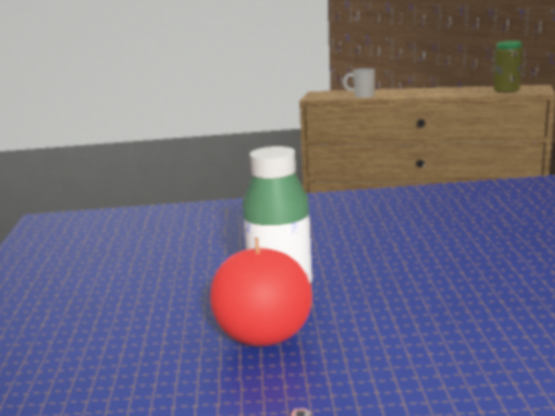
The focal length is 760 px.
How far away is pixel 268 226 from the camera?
0.505 m

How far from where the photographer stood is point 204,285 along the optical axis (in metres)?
0.577

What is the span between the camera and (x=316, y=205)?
2.424 ft

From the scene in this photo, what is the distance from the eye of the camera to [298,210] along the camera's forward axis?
0.507 meters

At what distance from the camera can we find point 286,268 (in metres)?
0.463

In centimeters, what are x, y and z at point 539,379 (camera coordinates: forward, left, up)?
(42.8, -14.8, -9.7)

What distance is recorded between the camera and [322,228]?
67.9cm

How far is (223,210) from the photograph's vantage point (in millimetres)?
743

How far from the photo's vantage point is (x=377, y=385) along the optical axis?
0.431 metres

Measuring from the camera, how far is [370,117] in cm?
247.3
